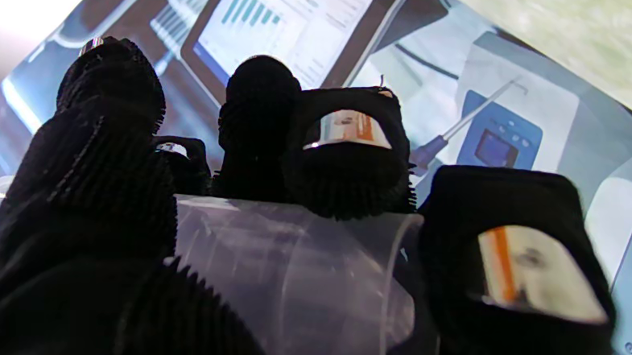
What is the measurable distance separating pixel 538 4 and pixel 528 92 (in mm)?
245

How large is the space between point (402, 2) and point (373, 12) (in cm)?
4.8

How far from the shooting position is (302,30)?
2.554 ft

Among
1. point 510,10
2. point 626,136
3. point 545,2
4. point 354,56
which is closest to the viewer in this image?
point 545,2

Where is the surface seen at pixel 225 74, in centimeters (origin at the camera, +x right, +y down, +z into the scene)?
(-17.2, -19.6, 80.5)

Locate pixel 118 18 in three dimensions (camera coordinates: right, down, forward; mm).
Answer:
(-458, -368, 936)

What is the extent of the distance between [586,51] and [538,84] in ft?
0.744

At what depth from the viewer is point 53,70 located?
946mm

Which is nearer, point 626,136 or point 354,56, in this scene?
point 626,136

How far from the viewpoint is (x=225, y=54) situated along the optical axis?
2.687ft

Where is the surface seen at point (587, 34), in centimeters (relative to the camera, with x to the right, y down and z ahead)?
(21.5, -11.6, 38.1)

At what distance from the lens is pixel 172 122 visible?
0.809 meters

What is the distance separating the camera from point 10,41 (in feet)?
9.004

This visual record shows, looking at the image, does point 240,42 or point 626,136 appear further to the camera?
point 240,42

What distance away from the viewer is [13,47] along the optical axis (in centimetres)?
278.5

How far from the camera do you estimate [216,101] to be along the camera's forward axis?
31.23 inches

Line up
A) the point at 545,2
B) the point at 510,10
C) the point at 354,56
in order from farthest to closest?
the point at 354,56 > the point at 510,10 > the point at 545,2

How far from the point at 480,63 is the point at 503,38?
0.048m

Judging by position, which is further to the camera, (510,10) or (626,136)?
(626,136)

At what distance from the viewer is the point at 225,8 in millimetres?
854

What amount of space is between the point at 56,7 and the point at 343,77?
0.903 metres

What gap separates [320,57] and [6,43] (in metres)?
3.065

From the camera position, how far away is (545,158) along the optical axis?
0.594 m
